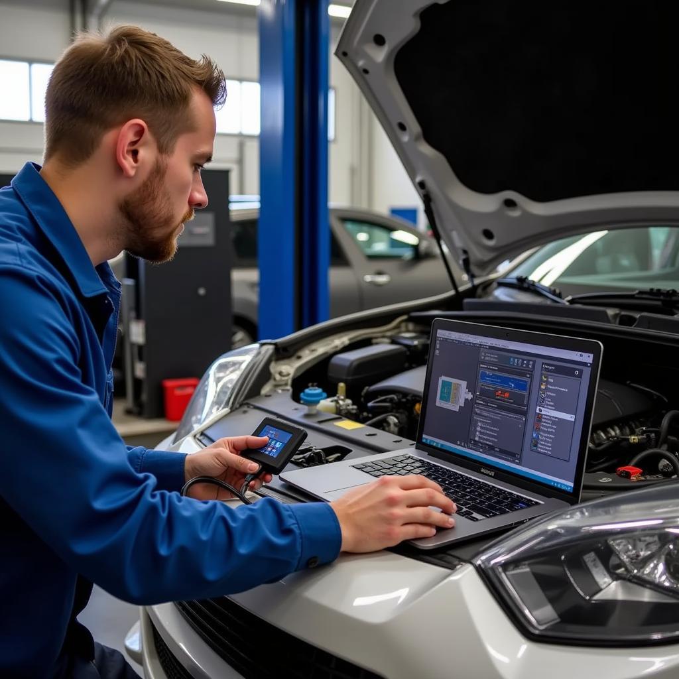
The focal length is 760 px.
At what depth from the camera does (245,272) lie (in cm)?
571

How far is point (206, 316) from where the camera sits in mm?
4949

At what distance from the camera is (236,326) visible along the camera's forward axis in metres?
5.70

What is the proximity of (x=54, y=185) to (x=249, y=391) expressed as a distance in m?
1.01

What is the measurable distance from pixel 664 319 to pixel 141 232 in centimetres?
133

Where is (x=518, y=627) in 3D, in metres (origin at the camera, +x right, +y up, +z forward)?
(0.25, -0.41, 1.07)

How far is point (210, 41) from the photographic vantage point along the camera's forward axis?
12.6m

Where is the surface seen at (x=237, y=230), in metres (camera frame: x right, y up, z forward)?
(-0.77, 0.82, 5.67)

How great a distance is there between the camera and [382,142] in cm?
1439

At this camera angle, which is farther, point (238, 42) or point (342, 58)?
point (238, 42)

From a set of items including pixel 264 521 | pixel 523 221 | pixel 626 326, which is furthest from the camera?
pixel 523 221

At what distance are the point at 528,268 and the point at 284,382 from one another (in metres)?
1.15

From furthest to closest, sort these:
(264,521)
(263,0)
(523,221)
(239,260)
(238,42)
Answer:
(238,42) > (239,260) > (263,0) > (523,221) > (264,521)

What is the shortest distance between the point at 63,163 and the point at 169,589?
0.69 m

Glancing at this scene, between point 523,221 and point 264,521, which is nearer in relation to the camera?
point 264,521

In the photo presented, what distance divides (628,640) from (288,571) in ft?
1.60

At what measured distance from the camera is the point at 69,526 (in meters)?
1.00

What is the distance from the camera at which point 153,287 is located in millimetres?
4738

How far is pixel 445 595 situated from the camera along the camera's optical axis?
110cm

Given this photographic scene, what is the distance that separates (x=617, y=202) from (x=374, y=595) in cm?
149

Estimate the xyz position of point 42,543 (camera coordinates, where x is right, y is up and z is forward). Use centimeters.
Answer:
(-46, -32, 118)

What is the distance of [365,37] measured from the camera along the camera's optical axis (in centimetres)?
213

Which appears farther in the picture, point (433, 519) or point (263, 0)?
point (263, 0)
